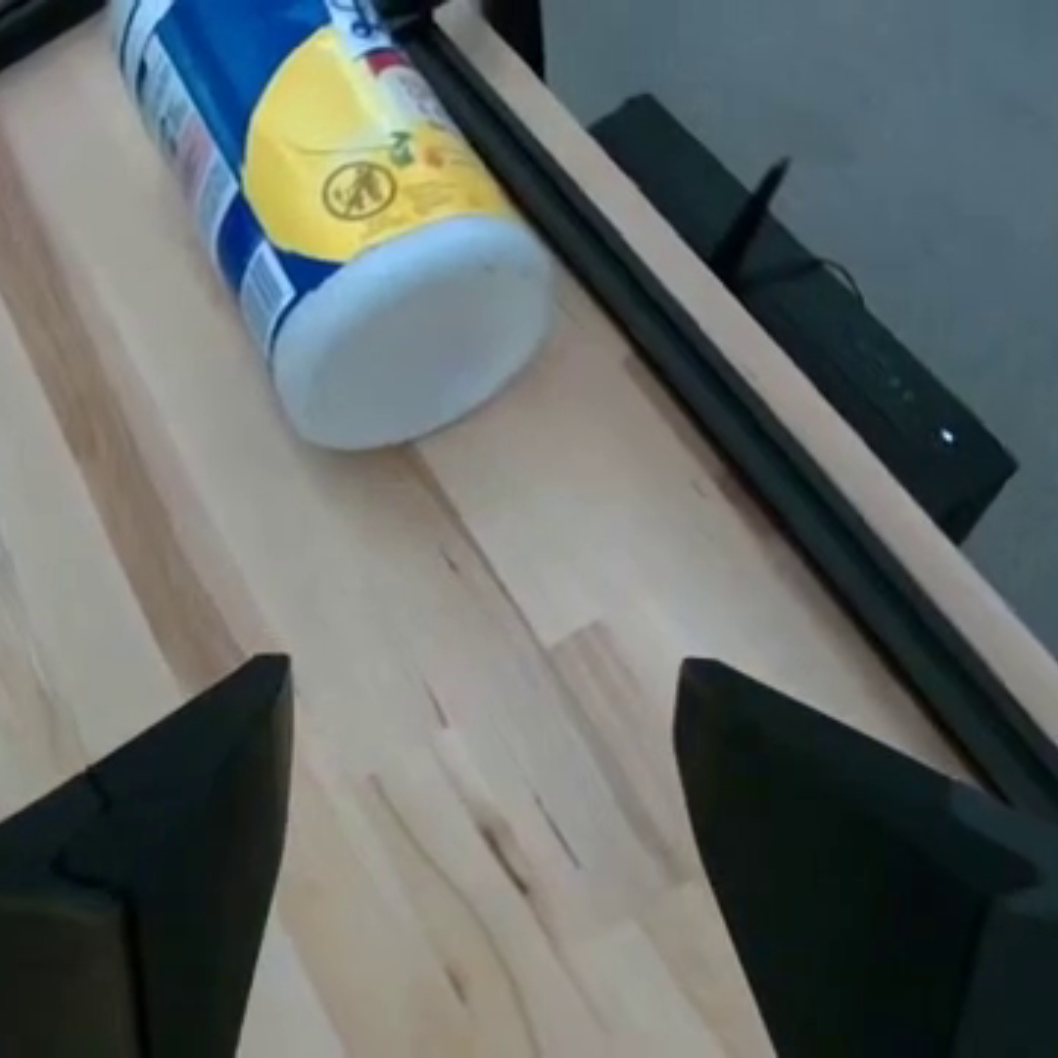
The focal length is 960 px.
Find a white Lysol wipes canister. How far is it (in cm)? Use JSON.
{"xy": [383, 263], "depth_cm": 29.7}
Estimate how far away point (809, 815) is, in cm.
7.8
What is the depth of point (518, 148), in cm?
40.8
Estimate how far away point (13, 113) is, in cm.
50.9
